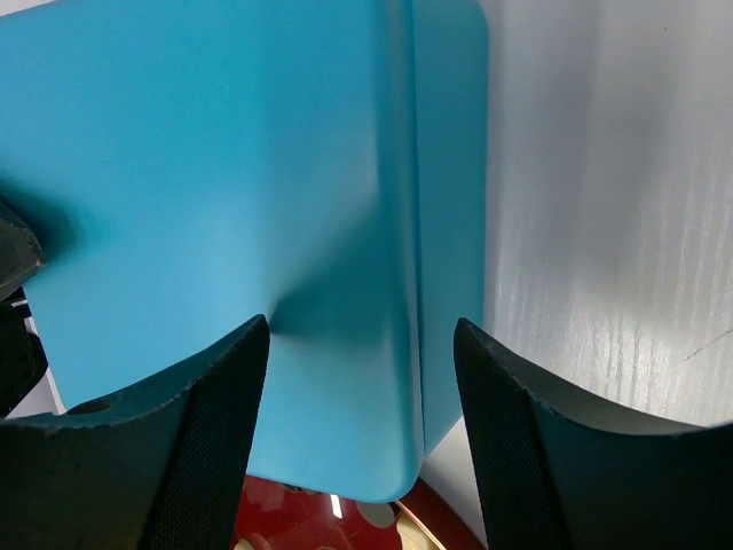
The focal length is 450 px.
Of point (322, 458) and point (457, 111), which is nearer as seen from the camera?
point (457, 111)

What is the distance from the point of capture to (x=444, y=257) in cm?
14.8

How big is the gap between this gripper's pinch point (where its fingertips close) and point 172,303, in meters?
0.072

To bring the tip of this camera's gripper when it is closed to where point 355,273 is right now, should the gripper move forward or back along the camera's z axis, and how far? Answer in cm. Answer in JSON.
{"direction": "back", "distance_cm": 2.1}

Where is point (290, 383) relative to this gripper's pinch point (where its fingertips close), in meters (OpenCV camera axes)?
(-0.024, 0.020, 0.006)

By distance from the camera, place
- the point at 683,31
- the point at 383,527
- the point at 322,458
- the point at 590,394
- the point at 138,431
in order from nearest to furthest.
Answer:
1. the point at 138,431
2. the point at 590,394
3. the point at 683,31
4. the point at 322,458
5. the point at 383,527

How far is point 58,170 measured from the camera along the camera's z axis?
0.542 feet

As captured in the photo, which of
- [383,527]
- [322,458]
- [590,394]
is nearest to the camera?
[590,394]

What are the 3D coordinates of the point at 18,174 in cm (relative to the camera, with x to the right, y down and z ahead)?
(-13.7, -3.9, 17.4)

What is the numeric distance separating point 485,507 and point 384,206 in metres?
0.081

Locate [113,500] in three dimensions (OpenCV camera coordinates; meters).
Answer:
(-0.035, 0.031, 0.061)

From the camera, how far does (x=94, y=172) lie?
15.9 cm

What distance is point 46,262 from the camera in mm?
170

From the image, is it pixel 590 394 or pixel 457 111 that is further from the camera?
pixel 457 111

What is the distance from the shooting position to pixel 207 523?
9.5cm

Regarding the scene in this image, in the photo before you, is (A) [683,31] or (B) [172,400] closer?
(B) [172,400]

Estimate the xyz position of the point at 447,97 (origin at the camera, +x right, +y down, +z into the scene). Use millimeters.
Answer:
(24, -53, 135)

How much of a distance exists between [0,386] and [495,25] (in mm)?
354

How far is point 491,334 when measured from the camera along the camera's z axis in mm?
194

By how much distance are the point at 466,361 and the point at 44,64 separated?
171mm

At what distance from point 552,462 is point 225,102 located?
0.391 ft

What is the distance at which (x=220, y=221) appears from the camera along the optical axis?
0.142 meters

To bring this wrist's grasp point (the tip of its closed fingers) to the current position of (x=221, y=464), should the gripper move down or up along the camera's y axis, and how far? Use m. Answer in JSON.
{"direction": "down", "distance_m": 0.025}

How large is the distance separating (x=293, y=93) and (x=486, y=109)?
8.2 cm

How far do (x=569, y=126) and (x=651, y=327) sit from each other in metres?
0.075

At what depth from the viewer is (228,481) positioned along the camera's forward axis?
0.351 feet

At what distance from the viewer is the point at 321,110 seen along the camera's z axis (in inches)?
4.61
